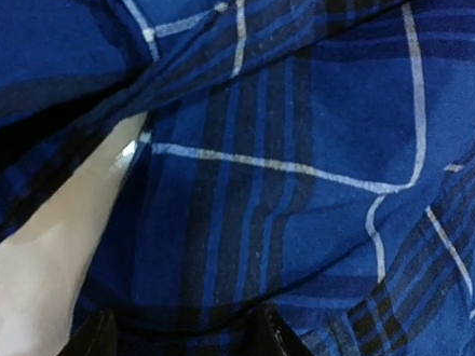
Which sideways direction is toward the plaid cloth at (322, 56) for the gripper, left or right? right
Should the gripper go down or up in the frame to widen its gap from the plaid cloth at (322, 56)? down
